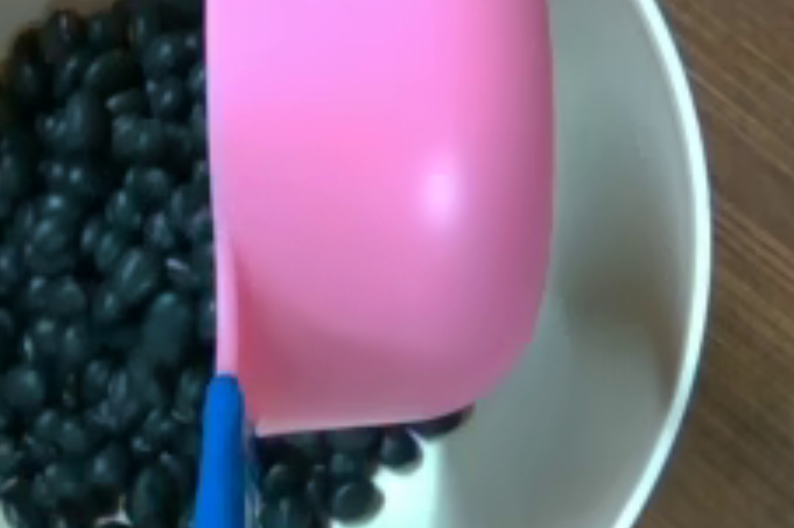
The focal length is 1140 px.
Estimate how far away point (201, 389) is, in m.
0.216
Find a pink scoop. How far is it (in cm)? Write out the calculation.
Pixel: (379, 64)
Opposite edges: (211, 127), (550, 127)
Apparent size = 550 - 211 = 339 px
Actual size ≈ 3.7 cm
Depth = focal length · actual size / apparent size = 1140 · 3.7 / 339 = 12.4 cm
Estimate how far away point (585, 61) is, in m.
0.181
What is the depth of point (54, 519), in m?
0.230
